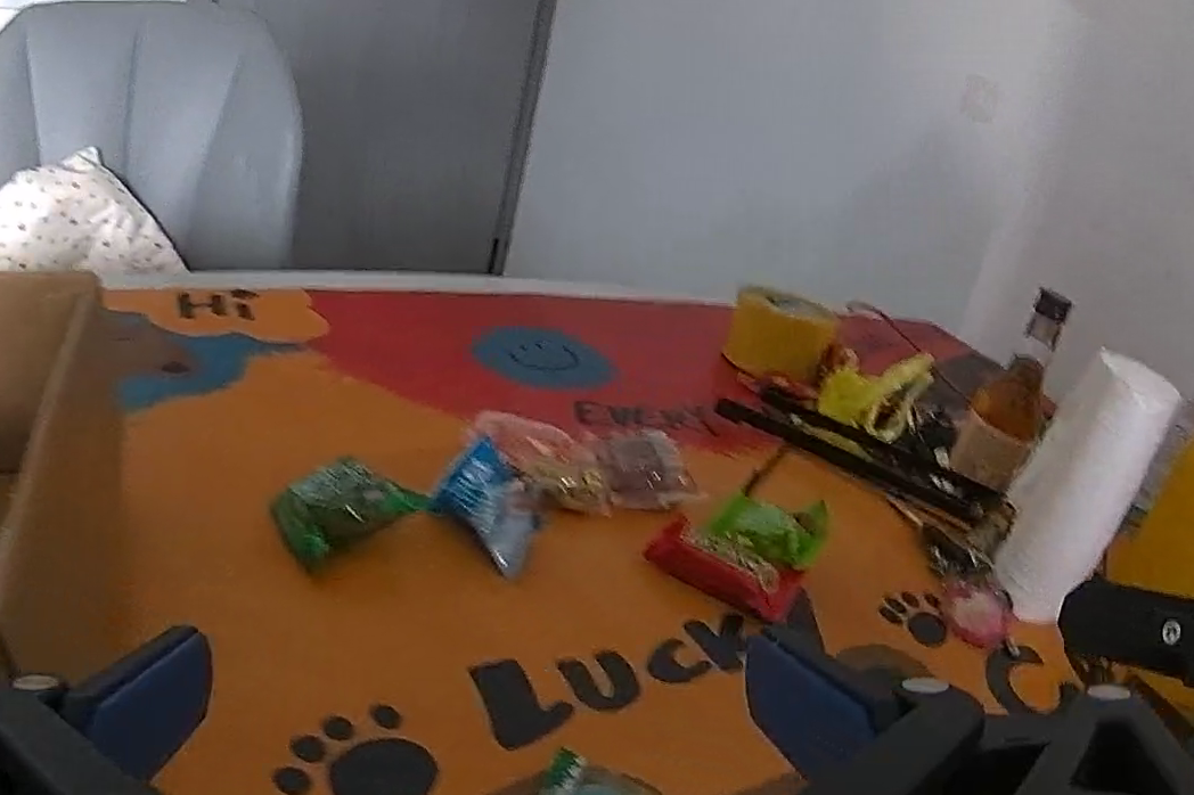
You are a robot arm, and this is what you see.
<question>A guess about which side of the red bar the dark green pack seen at x=340, y=511 is on turned out incorrect. Which side was guessed, left or right?</question>
<answer>right</answer>
<question>Does nudging the dark green pack seen at x=340, y=511 on its left side, as the camera sees it, move it closer or farther, relative to the light green pack seen at x=765, y=525?</question>
<answer>closer</answer>
<question>Would the part of the cardboard box seen at x=58, y=457 be in the half of this photo touching the neighbouring image if the neighbour went on the right?</question>
<answer>no</answer>
